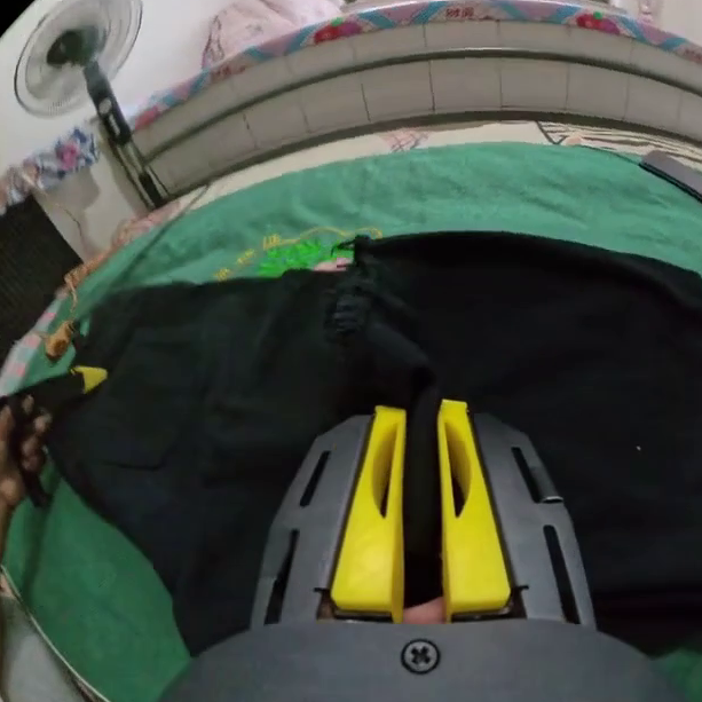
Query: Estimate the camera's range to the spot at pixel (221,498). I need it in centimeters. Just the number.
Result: 20.3
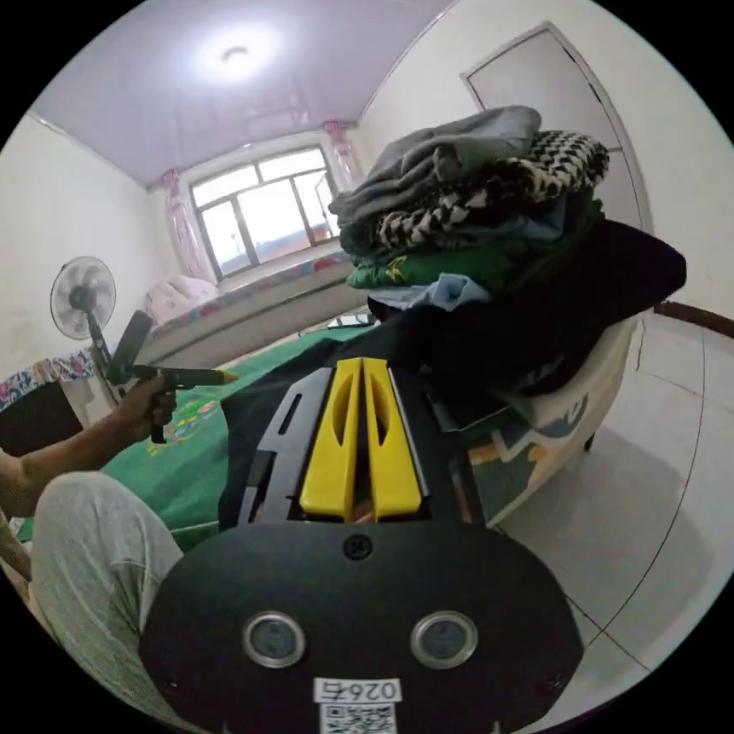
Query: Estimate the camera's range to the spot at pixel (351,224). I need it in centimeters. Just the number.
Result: 42.1
